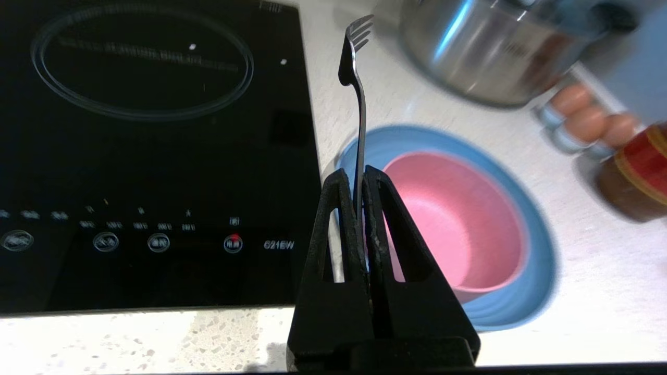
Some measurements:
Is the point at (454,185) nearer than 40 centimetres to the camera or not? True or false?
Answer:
True
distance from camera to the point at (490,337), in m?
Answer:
~0.249 metres
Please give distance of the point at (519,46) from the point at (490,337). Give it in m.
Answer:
~0.320 metres
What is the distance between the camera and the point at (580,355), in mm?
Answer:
~249 millimetres
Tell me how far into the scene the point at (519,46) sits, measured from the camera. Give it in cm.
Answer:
~38.3 centimetres
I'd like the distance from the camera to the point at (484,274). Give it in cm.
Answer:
~26.2 centimetres
